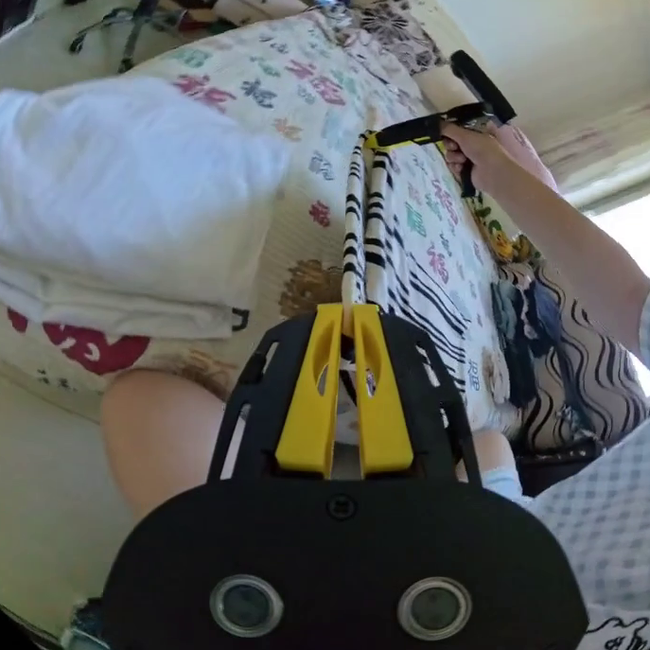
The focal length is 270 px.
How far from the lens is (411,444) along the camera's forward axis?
6.6cm

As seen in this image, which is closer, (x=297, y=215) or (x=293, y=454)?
(x=293, y=454)

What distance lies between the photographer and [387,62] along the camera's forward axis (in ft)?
3.121

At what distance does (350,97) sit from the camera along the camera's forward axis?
0.634 m

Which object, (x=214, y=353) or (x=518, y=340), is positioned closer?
(x=214, y=353)

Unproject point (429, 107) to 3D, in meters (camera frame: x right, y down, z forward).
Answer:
(0.697, -1.497, 1.351)

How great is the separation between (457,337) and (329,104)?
69.6 cm

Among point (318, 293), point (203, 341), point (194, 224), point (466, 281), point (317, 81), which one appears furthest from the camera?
point (466, 281)

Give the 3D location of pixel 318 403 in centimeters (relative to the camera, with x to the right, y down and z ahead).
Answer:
(-0.2, 2.4, 7.9)

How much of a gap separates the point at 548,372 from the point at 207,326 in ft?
4.433

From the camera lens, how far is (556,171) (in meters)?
1.194

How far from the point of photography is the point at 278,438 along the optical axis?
0.231 ft

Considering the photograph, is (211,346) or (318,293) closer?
(211,346)

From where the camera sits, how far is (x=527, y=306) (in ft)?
2.948

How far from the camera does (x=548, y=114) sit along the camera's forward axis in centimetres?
119.1

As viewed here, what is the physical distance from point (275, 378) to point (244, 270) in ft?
0.506

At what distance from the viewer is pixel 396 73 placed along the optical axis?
99.2 centimetres

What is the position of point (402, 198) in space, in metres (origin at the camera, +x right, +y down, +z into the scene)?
(0.205, -0.337, 0.638)

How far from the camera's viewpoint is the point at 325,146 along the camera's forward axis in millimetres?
473

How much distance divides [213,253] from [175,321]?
0.274ft

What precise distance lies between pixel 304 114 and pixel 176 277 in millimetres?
499

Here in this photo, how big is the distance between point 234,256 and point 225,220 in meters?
0.029

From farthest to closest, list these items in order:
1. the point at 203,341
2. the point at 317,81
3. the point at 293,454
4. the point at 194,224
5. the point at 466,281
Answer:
the point at 466,281, the point at 317,81, the point at 203,341, the point at 194,224, the point at 293,454
